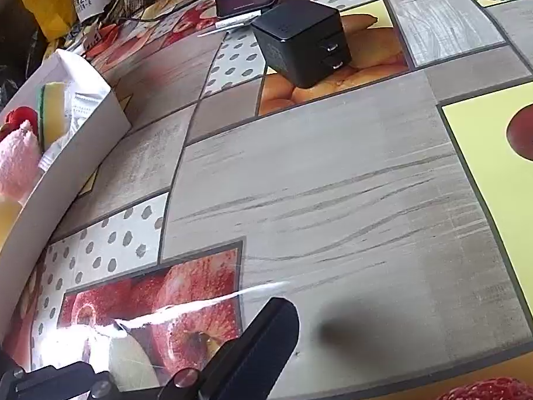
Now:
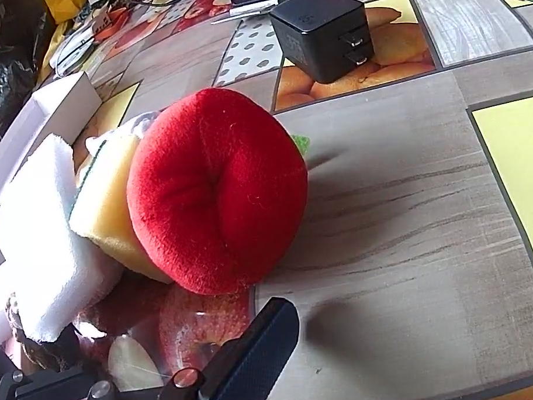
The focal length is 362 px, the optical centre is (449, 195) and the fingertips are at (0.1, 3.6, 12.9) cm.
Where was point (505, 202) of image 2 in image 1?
[471, 188]
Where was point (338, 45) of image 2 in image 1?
[315, 52]
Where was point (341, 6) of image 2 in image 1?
[318, 15]
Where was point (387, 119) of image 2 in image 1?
[361, 118]
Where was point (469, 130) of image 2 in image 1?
[439, 124]
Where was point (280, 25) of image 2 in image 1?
[262, 35]
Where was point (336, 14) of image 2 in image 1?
[312, 22]
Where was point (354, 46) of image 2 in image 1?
[330, 51]
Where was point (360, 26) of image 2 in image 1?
[335, 33]
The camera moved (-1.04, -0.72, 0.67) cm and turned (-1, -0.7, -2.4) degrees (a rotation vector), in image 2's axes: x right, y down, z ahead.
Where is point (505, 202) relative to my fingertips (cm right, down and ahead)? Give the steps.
In image 1: (471, 188)
Lens distortion: small
With the camera's turn undone = (471, 188) rotated by (1, 0.7, 2.4) degrees = (476, 183)
Shift in x = 476 − 505 = -29 px
Pixels from centre = 476 − 449 = 27 px
Depth = (focal length × move right − pixels from centre × move ahead) ÷ shift = (362 × (-1.04) − 27 × 0.67) ÷ (-29) = (-376.48 − 18.09) ÷ (-29) = -394.57 ÷ (-29) = 13.6 cm
Right of the camera = (x − centre x) × depth ÷ focal length = (505 − 449) × 13.6 ÷ 362 = 2.1 cm
Down from the camera = (y − centre y) × depth ÷ focal length = (202 − 195) × 13.6 ÷ 362 = 0.3 cm
Offset = (right, down, depth) − fingertips = (2.1, 0.3, 13.6) − (0.1, 3.6, 12.9) = (2.0, -3.3, 0.7) cm
Would closing now pinch that exact spot? no
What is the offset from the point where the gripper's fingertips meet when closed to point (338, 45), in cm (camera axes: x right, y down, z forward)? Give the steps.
In image 1: (315, 52)
Lens distortion: too large to triangulate
Estimated depth ≈ 18.0 cm
Right of the camera ≈ -6.1 cm
Down from the camera ≈ -8.2 cm
Offset = (right, down, depth) − fingertips = (-6.1, -8.2, 18.0) − (0.1, 3.6, 12.9) = (-6.2, -11.8, 5.1) cm
Would closing now pinch that exact spot? no
